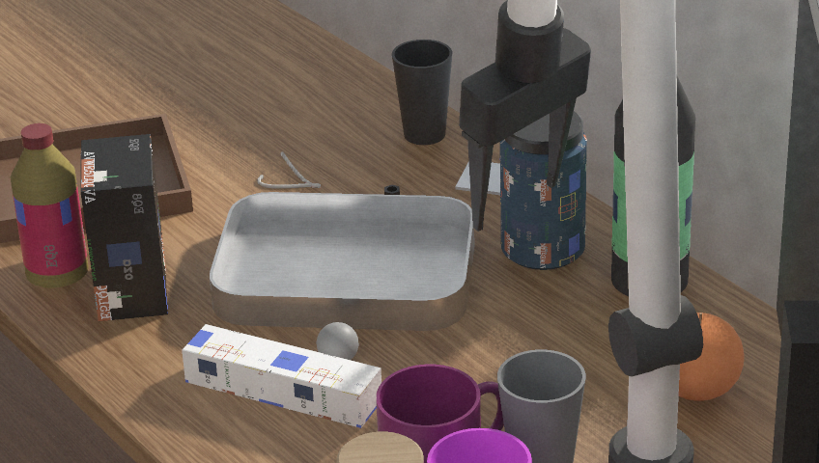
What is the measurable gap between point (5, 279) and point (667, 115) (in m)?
0.792

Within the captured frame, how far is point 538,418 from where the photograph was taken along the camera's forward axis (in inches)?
70.36

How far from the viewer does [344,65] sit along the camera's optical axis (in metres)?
2.509

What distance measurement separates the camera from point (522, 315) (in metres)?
2.067

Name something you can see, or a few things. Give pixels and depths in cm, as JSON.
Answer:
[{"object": "bottle", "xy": [47, 211], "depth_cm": 208.6}, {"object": "jar", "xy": [538, 207], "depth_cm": 208.7}]

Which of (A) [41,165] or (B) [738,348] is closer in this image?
(B) [738,348]

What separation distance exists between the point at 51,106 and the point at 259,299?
523 millimetres

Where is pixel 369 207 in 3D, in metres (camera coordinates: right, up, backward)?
(-0.041, 0.024, -2.203)

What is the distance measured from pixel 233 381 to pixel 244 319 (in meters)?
0.112

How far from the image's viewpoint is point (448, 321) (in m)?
2.053

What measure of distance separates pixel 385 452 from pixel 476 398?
5.09 inches

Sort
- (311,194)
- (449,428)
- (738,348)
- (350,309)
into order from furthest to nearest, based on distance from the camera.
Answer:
(311,194) > (350,309) > (738,348) > (449,428)

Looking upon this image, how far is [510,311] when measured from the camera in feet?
6.807

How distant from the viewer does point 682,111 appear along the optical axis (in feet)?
6.514

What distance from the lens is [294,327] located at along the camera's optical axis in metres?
2.064

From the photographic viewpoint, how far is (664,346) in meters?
1.749

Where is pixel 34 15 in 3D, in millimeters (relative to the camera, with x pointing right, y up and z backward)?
(-466, 268, -2643)

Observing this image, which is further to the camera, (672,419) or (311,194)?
(311,194)
